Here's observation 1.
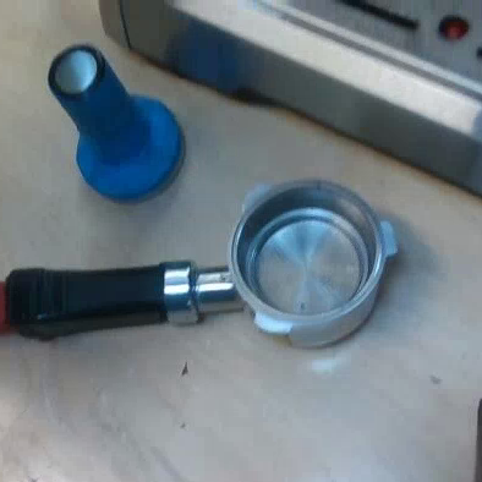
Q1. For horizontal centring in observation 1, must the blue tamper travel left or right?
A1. right

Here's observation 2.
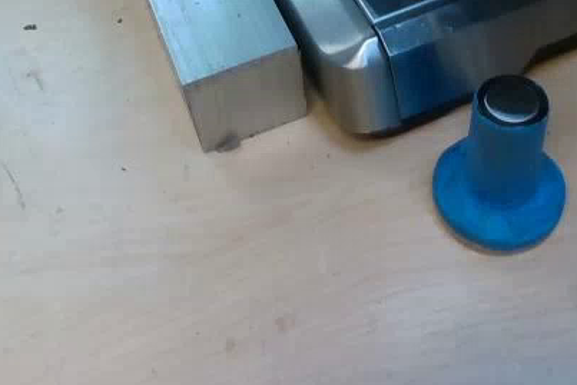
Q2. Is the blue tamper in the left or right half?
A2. right

